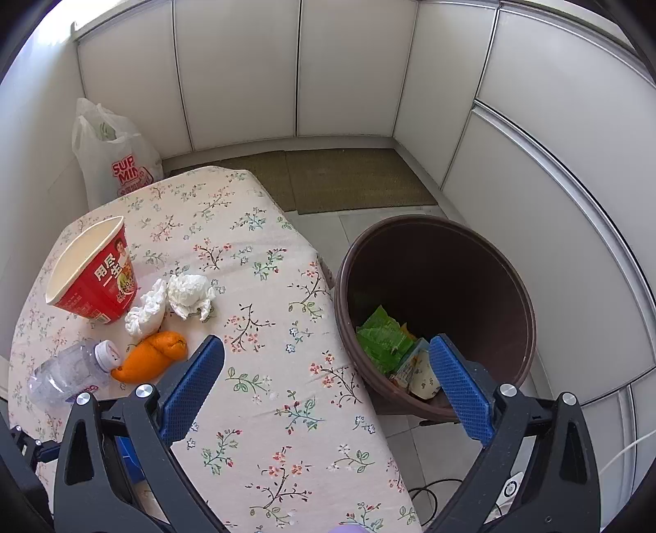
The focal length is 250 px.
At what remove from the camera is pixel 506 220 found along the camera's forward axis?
0.49 meters

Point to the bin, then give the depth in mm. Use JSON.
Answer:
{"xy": [435, 295], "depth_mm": 421}

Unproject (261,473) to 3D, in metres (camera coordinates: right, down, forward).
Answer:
(-0.059, 0.184, 0.165)

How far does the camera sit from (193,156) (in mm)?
833

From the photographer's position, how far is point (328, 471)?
0.562 feet

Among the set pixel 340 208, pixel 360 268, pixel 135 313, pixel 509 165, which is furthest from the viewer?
pixel 340 208

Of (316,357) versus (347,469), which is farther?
(316,357)

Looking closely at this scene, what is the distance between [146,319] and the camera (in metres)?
0.20

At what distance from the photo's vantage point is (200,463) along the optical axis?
0.16 m

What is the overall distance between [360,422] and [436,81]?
893mm

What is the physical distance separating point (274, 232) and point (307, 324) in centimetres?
14.0

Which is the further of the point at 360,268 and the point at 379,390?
the point at 360,268

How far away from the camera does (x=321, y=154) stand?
964 millimetres

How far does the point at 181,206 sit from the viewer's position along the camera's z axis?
0.36 m

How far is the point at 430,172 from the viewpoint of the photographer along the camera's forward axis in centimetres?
77.3

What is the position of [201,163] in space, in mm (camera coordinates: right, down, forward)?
(-511, -421, 873)

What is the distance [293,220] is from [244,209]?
369 mm

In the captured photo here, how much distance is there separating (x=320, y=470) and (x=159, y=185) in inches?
20.25
